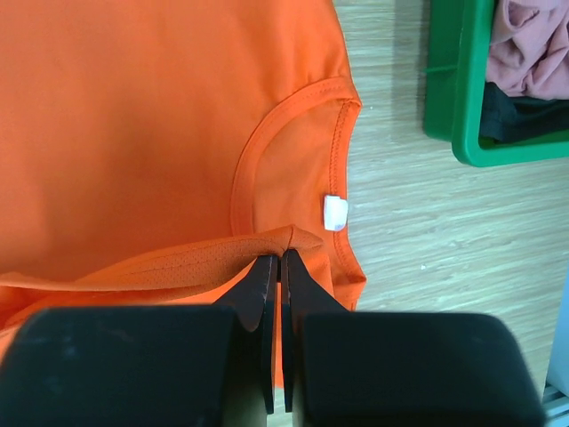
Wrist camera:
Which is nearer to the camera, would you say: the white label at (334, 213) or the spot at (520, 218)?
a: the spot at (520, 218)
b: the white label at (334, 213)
b

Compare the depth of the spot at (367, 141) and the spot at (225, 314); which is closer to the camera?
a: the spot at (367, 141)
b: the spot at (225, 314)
b

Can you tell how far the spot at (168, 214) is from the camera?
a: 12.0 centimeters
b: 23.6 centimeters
b

